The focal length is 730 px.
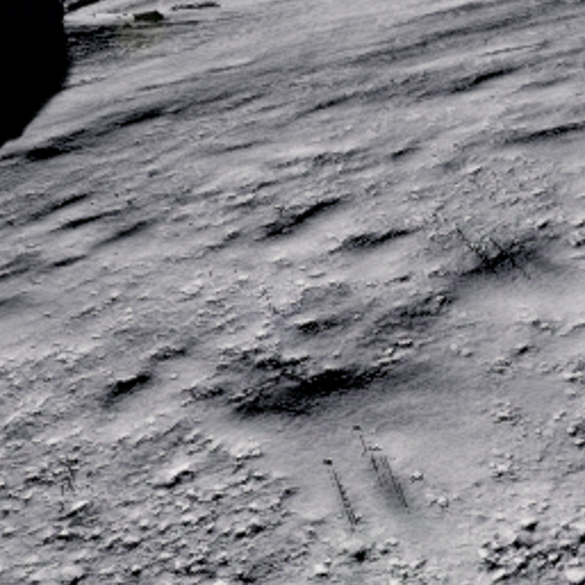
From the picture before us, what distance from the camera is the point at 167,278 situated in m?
6.54

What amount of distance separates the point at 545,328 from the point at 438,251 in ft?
4.28

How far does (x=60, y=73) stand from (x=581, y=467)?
1984cm

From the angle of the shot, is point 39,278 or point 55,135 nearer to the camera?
point 39,278

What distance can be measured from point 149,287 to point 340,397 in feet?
8.47

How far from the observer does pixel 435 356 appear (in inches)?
182

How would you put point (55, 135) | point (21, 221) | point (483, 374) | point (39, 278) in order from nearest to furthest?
point (483, 374) < point (39, 278) < point (21, 221) < point (55, 135)

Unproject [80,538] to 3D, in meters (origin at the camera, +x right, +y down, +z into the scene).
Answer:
(-1.12, 1.24, 3.98)

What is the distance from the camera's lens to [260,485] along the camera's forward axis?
4009 millimetres

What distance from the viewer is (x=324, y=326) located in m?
5.21

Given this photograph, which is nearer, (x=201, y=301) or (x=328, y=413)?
(x=328, y=413)

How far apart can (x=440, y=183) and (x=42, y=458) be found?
13.7 ft

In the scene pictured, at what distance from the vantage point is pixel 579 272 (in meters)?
5.03

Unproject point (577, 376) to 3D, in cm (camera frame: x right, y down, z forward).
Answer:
(144, 38, 417)

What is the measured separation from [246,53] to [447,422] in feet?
47.0

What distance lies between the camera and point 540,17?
12844mm

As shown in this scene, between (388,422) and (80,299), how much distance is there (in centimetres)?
349

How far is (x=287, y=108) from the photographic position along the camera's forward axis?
11015 mm

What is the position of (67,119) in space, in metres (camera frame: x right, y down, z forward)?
(-4.75, -3.63, 14.47)

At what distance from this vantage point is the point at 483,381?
14.1 ft

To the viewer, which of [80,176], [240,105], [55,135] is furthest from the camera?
[55,135]

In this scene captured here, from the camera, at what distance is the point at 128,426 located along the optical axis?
474cm

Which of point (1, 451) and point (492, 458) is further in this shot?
point (1, 451)
